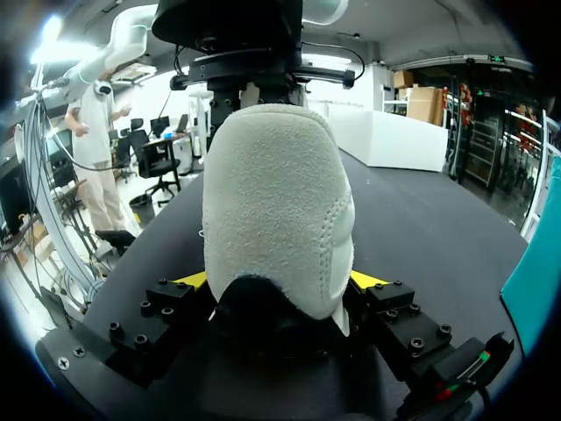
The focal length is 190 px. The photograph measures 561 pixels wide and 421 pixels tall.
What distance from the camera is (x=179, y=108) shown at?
12.529 ft

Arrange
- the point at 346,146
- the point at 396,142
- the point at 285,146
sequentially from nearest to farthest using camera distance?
the point at 285,146
the point at 396,142
the point at 346,146

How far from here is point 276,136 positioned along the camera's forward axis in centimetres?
6.5

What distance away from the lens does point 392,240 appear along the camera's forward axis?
0.572ft

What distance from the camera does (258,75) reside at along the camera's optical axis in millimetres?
104

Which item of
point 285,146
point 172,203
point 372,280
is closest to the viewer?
point 285,146

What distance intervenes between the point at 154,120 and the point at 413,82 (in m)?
6.566

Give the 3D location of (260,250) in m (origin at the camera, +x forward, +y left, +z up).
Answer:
(0.066, 0.008, -0.016)

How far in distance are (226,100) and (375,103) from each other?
5.327 meters

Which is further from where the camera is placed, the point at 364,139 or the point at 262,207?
the point at 364,139

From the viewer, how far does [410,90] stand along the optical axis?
8.455 ft

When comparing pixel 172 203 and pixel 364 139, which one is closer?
pixel 172 203

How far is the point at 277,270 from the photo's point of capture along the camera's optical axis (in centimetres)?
6.6

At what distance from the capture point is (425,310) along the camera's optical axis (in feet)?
0.312

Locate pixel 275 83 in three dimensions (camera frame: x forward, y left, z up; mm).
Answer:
(108, 4, 85)

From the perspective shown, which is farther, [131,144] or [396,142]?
[131,144]

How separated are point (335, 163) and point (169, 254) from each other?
0.176 meters

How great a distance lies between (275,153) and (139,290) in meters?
0.163

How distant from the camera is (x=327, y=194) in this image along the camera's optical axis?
68mm

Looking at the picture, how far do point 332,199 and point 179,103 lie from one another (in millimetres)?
5305

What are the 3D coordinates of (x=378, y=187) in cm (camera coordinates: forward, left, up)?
(30.5, -17.6, 3.6)

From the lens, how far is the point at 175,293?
0.220ft

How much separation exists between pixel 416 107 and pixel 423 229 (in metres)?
3.675
